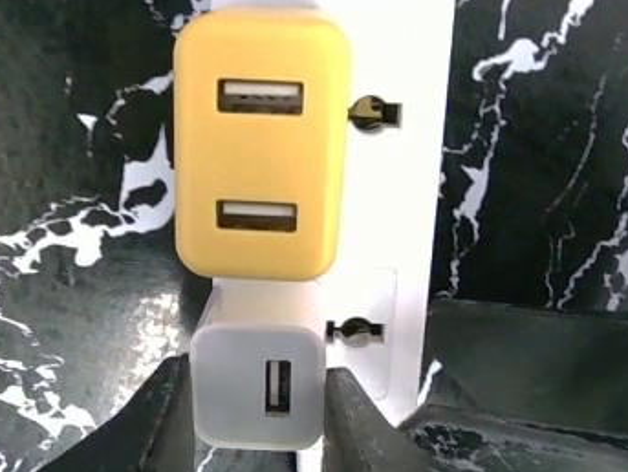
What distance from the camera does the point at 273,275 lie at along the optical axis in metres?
0.13

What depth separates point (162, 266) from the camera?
0.607 feet

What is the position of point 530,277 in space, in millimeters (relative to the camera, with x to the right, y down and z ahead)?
(67, 13, 225)

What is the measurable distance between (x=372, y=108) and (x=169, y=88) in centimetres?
5.4

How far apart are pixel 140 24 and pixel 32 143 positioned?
0.124 feet

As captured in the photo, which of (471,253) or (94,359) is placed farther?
(471,253)

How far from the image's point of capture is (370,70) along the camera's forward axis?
0.15m

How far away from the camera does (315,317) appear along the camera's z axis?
5.59 inches

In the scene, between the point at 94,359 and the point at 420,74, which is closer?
the point at 420,74

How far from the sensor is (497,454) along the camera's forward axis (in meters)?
0.14

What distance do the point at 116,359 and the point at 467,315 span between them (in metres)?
0.10

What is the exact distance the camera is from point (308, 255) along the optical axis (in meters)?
0.13

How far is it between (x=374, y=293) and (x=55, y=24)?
94 millimetres

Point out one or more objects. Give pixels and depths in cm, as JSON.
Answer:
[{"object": "smaller white USB plug", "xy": [259, 386], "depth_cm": 14.0}, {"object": "yellow USB plug", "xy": [259, 145], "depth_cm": 12.3}, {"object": "white power strip", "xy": [418, 55], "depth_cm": 14.7}]

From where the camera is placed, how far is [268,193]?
125 mm

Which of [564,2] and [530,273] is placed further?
[530,273]

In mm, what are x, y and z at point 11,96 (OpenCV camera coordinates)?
(-69, -32, 162)

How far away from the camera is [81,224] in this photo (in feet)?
0.57
